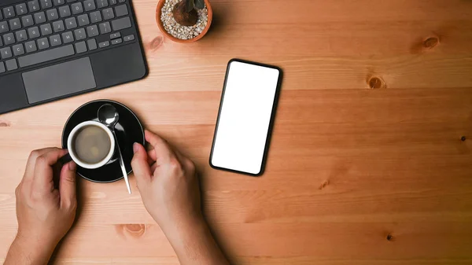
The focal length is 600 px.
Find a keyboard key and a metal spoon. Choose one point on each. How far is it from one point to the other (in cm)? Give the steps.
Keyboard key: pixel (46, 56), depth ≈ 82.6 cm
Metal spoon: pixel (111, 123), depth ≈ 82.2 cm
Difference in the image plane ≈ 12.9 cm
Depth difference = 82.6 − 82.2 = 0.4 cm
Total distance = √(difference in the image plane² + depth difference²) = √(12.9² + 0.4²) = 12.9 cm
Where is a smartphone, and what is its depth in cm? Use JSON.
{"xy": [245, 117], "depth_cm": 84.8}
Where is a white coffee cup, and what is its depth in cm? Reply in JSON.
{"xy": [72, 148], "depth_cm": 78.7}
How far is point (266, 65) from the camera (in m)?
0.839
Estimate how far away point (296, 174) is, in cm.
84.6
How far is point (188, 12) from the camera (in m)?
0.770
